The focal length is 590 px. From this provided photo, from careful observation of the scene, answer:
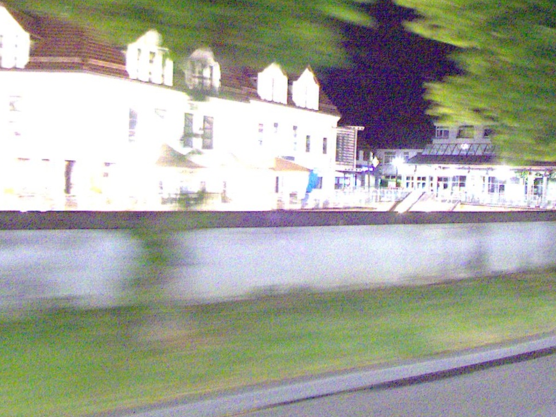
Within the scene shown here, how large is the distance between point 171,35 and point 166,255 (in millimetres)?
1835

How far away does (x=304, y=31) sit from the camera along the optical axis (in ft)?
15.3

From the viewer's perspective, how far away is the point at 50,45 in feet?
103

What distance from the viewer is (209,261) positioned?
7184 mm

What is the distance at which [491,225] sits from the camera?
1021 cm

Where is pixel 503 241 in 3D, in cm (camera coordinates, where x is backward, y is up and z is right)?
(-1042, -55, 399)

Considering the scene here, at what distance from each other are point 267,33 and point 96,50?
29.2m

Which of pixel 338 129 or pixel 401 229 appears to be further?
pixel 338 129

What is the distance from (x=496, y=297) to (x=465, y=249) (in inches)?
97.8

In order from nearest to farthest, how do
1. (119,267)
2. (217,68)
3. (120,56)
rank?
(217,68)
(119,267)
(120,56)

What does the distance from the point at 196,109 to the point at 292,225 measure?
9.83 ft

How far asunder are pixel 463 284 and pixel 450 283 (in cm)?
17

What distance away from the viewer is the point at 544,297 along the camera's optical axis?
755 centimetres

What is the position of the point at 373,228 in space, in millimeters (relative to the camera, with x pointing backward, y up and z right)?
(-8584, -273, 1392)

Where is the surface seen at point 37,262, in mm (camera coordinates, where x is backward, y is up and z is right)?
(-6127, -530, -2470)

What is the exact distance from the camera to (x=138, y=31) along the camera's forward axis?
17.0 ft

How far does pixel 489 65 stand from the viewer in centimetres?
928

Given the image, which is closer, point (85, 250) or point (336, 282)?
point (85, 250)

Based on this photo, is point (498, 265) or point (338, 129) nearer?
point (498, 265)

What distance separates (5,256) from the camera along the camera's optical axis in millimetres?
5957

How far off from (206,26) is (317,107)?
43.8m

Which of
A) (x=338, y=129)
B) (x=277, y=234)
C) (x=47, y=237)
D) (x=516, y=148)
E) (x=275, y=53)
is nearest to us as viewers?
(x=275, y=53)

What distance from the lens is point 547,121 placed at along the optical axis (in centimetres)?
951
